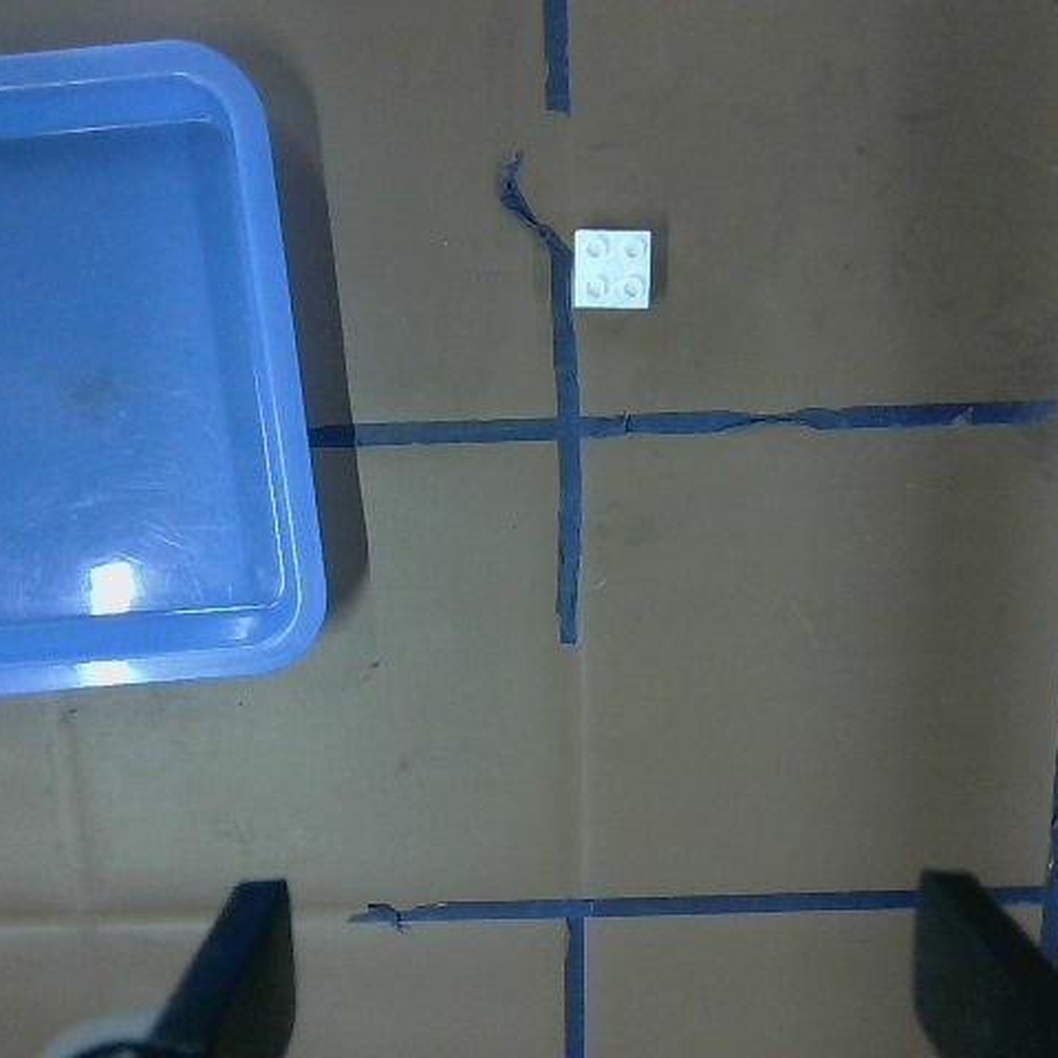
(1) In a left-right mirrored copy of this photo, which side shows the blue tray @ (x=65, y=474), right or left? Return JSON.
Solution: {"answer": "right"}
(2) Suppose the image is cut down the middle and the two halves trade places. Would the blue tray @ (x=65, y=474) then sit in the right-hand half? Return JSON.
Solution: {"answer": "yes"}
